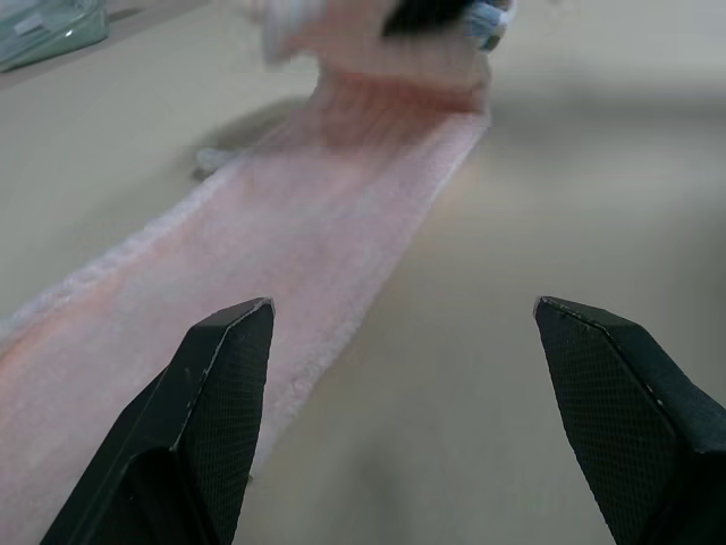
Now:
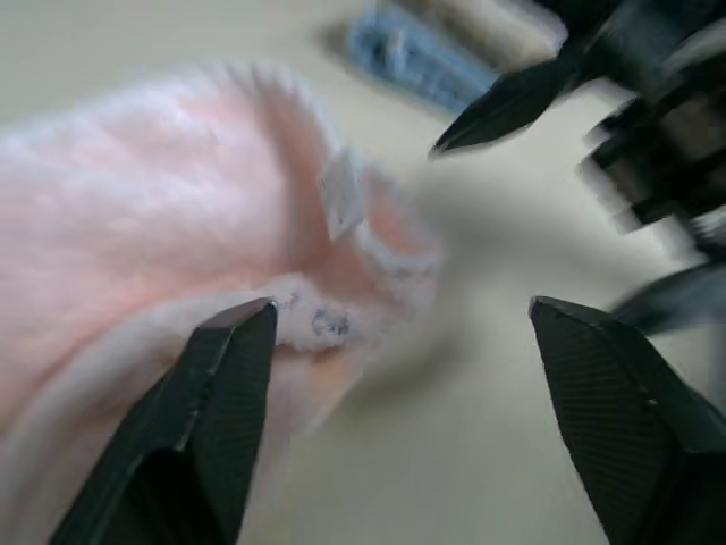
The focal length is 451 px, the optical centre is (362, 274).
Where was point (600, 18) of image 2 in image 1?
out of view
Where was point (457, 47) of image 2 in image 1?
out of view
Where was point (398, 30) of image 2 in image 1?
out of view
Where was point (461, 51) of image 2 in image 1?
out of view
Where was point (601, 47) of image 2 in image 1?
out of view
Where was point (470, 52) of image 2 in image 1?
out of view
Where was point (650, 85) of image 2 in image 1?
out of view
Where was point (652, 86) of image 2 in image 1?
out of view
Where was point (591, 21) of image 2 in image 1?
out of view
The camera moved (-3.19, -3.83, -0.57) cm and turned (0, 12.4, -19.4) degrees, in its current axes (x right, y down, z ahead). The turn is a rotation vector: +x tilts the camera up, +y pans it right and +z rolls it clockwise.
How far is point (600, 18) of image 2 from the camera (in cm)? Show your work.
Match in image 1: out of view, so can't triangulate
Depth by eye ≈ 13.7 cm
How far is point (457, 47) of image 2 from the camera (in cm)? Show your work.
Match in image 1: out of view, so can't triangulate
Depth by eye ≈ 38.4 cm
